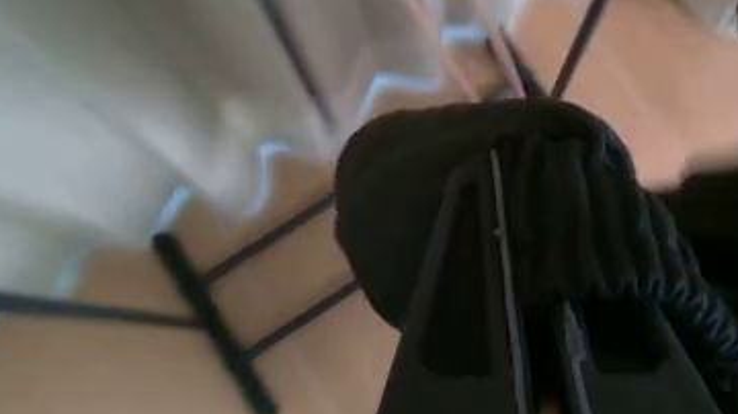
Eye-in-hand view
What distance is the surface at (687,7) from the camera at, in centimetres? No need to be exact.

I'd estimate 132 centimetres.

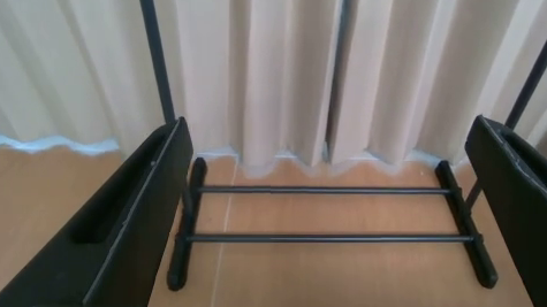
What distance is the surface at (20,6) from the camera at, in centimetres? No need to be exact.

I'd estimate 94 centimetres.

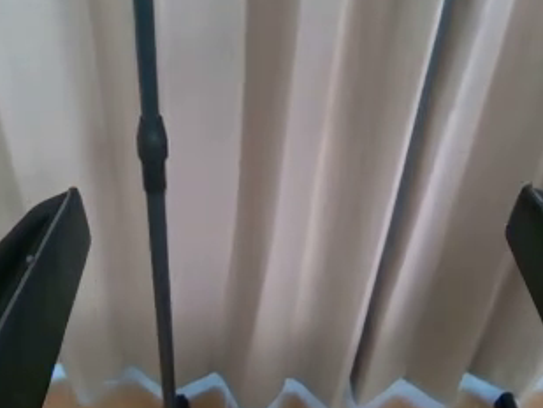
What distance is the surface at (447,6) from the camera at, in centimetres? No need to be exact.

I'd estimate 77 centimetres.

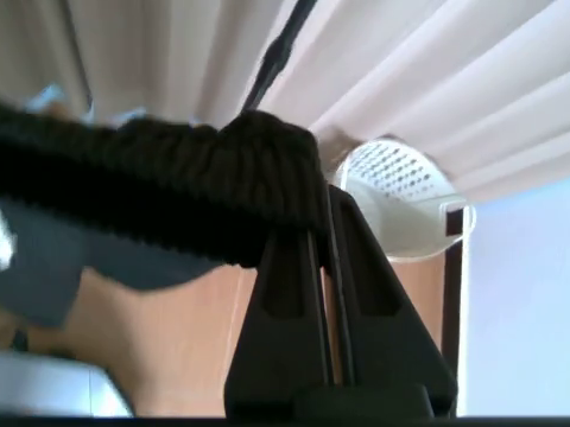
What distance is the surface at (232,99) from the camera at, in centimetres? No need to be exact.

I'd estimate 101 centimetres.

